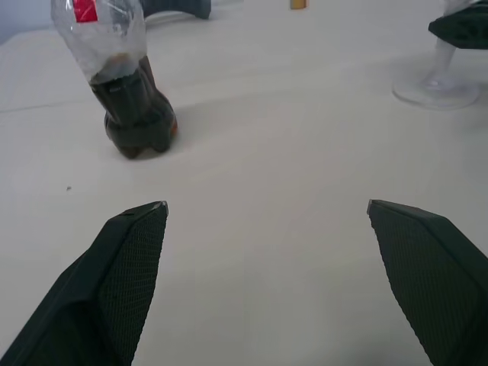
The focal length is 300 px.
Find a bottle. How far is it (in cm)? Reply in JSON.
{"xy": [102, 32], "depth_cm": 18.3}
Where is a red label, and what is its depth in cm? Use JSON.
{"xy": [87, 14], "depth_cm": 17.6}
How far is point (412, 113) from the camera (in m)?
0.257
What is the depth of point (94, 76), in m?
0.196
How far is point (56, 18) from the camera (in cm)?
18.1
